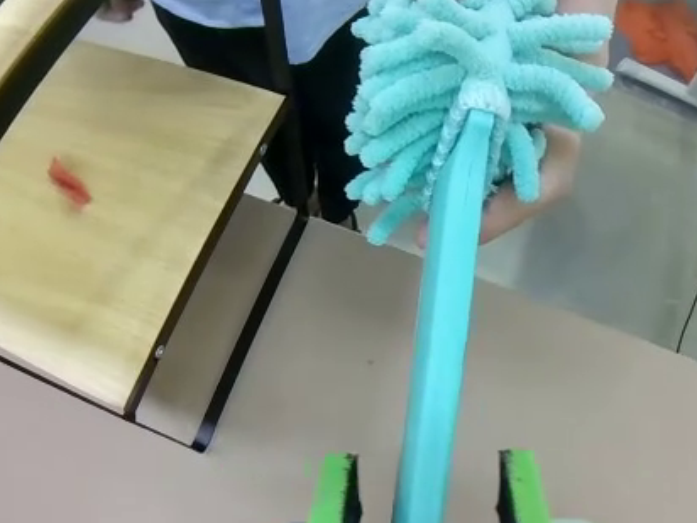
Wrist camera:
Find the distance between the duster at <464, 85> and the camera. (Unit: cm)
About 15.1 cm
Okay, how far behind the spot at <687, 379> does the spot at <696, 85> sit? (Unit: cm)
About 111.9 cm
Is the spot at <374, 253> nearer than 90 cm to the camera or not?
Yep
